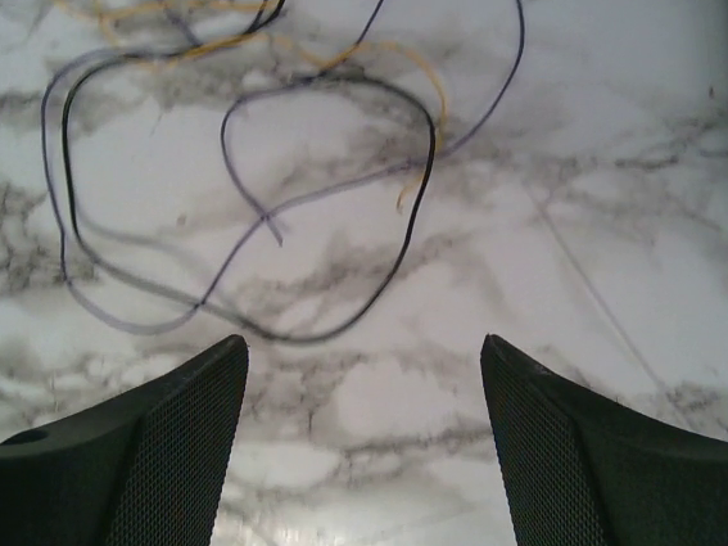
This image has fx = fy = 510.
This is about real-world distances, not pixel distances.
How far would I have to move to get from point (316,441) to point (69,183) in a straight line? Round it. That's roughly 0.20 m.
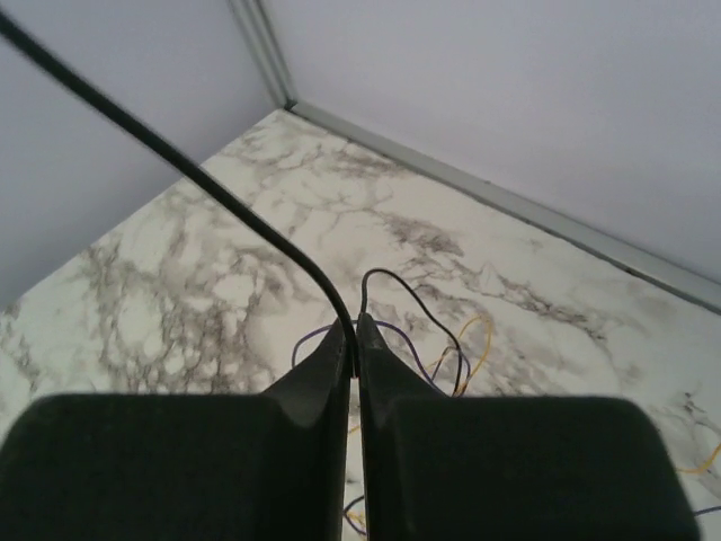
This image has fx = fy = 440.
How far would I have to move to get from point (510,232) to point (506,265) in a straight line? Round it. That's roughly 0.04 m.
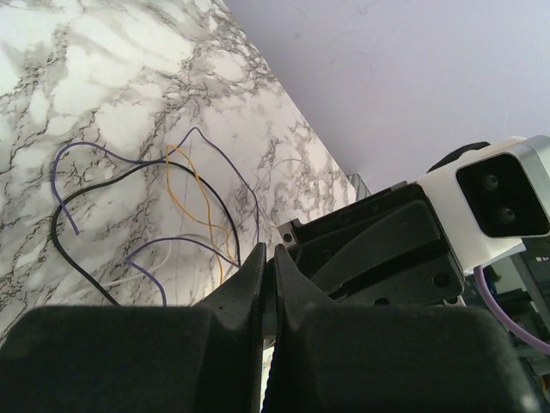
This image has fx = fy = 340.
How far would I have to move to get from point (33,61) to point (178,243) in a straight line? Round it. That's roughly 0.17 m.
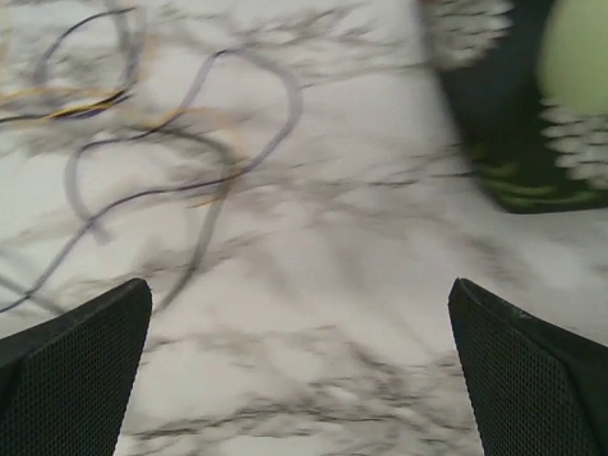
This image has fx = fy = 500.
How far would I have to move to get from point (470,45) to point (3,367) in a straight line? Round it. That's roughly 0.37 m.
